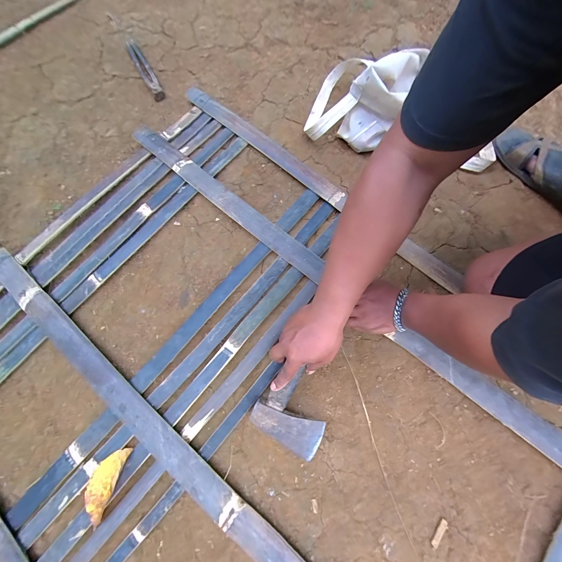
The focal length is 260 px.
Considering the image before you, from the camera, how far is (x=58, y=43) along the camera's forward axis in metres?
0.69

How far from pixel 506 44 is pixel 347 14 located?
77.9 cm

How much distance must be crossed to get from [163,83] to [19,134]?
0.37 meters

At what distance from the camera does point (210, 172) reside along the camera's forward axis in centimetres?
58.8

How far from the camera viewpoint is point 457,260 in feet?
1.74

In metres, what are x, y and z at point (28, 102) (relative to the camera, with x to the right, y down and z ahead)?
(-0.658, -0.465, 0.673)

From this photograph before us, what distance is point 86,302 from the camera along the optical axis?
52.4 cm

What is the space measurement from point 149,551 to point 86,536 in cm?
10.1

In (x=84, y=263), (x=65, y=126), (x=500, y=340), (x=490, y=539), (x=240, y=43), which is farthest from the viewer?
(x=240, y=43)

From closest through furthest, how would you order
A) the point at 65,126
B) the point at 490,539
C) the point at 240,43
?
the point at 490,539
the point at 65,126
the point at 240,43

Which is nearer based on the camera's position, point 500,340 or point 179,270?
point 500,340

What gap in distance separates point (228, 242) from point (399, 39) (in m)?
0.70

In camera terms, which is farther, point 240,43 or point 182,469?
point 240,43

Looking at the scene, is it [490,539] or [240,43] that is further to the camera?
[240,43]

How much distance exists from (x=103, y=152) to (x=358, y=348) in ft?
2.41

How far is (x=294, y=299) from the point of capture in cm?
50.9

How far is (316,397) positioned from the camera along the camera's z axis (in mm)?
481

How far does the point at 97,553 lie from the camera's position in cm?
40.9

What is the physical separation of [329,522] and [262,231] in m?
0.52

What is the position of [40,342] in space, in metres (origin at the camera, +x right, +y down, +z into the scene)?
(-0.468, 0.120, 0.502)

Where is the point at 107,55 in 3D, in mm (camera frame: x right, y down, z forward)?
(-467, -607, 698)

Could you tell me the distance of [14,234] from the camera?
23.00 inches

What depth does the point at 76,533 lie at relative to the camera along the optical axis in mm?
409
